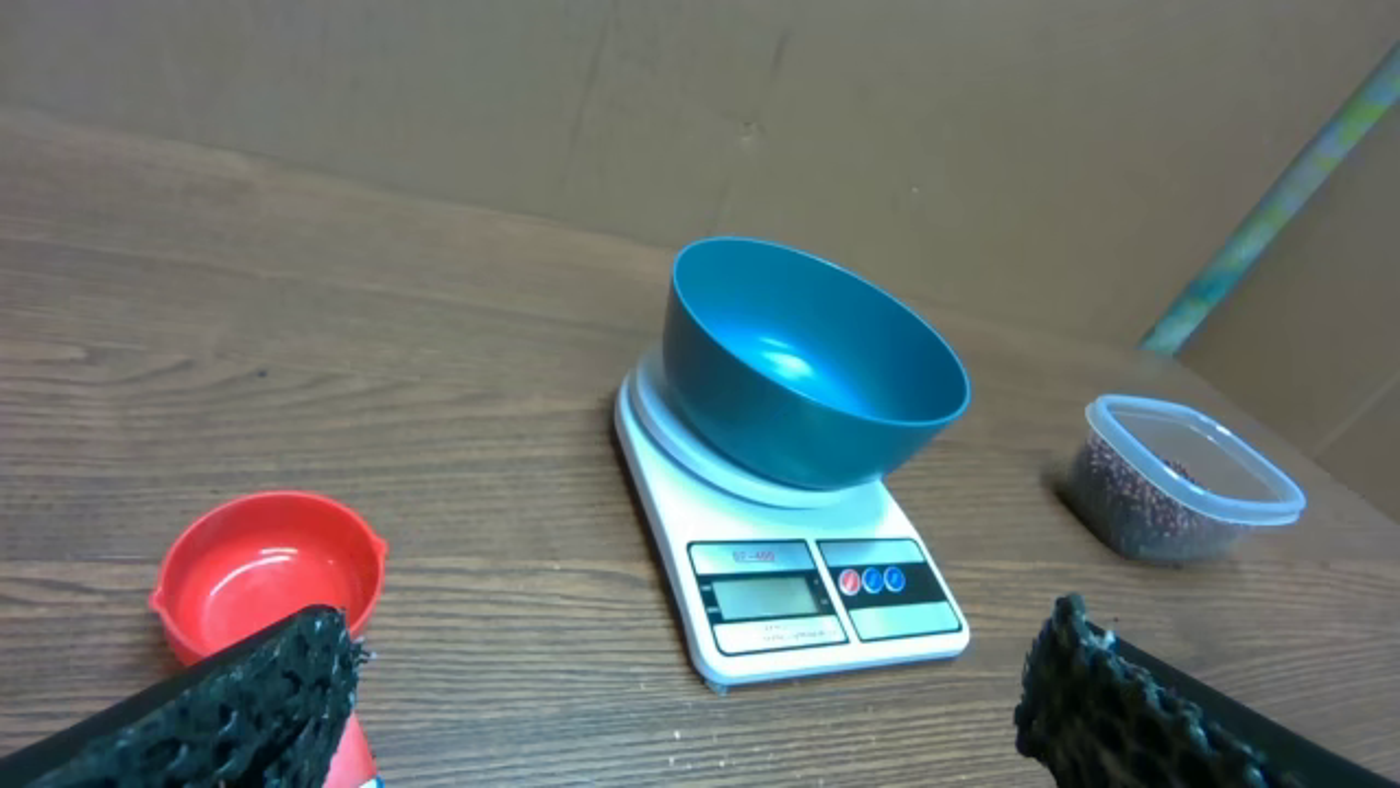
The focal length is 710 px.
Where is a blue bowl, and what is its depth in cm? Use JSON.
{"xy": [784, 349], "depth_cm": 45.2}
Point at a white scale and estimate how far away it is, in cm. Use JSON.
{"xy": [810, 589], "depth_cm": 33.2}
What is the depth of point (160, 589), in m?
0.213
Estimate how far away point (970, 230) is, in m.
0.762
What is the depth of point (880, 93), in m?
0.634
